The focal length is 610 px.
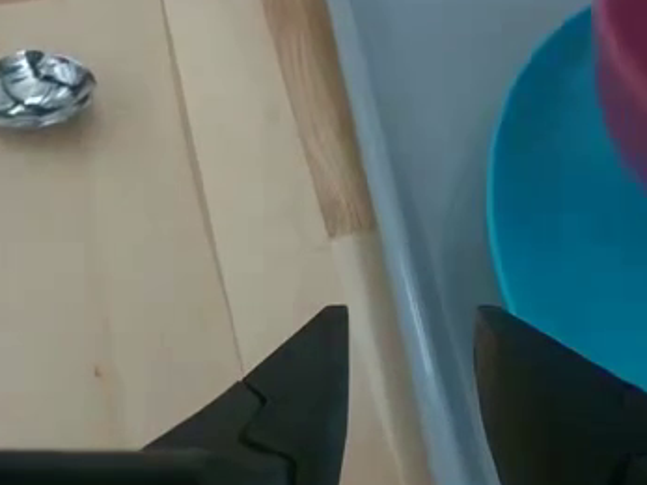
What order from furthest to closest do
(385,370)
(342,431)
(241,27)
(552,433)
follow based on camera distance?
(241,27), (385,370), (342,431), (552,433)

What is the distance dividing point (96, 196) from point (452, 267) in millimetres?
145

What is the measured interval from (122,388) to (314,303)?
0.247 ft

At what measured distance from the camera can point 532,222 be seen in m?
0.23

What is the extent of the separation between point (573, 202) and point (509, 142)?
3.5cm

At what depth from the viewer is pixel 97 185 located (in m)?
0.25

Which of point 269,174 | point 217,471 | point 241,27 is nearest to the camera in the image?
point 217,471

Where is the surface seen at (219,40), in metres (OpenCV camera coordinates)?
(-0.047, -0.092, 0.276)

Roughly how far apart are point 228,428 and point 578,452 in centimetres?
3.9

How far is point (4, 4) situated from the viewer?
0.28 m

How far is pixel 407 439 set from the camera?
0.22m

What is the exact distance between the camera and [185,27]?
0.28 meters

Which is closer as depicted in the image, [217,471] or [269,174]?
[217,471]

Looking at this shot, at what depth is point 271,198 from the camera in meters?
0.25

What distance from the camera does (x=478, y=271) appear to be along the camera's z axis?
245 millimetres

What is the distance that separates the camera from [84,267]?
235mm

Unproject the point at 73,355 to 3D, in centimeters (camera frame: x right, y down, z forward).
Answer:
(-9.0, 4.0, 22.4)

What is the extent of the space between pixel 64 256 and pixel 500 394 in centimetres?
19.3

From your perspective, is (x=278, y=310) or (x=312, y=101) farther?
(x=312, y=101)

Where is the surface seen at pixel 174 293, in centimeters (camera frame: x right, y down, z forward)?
(-5.6, 1.9, 23.4)

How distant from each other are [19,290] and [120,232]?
0.04 meters

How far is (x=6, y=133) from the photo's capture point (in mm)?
253

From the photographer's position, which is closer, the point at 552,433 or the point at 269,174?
the point at 552,433
